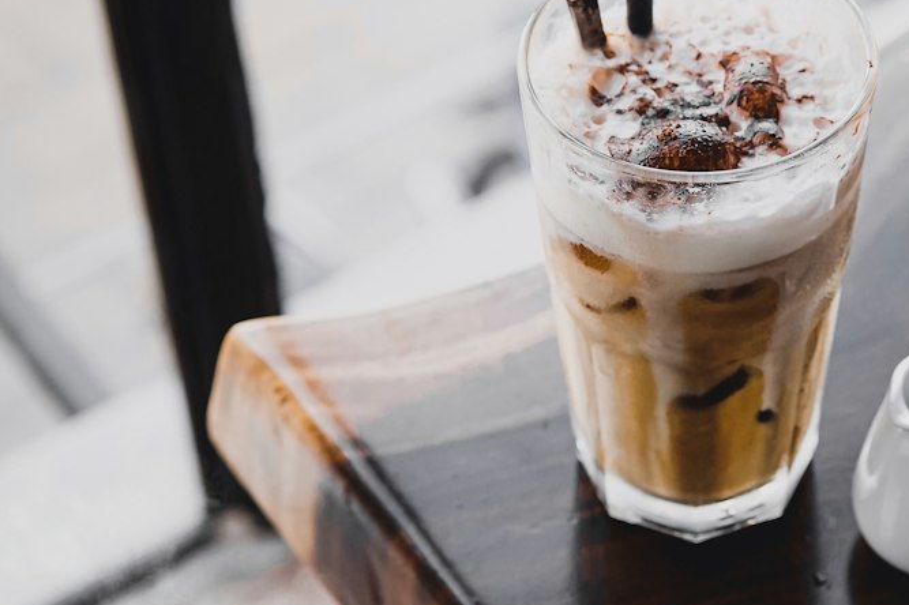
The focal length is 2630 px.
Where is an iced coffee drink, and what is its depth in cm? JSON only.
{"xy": [699, 226], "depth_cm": 62.1}
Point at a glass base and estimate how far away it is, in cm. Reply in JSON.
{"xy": [707, 511], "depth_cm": 68.1}
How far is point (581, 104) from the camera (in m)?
0.648
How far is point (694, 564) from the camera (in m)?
0.678
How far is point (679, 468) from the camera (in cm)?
67.4
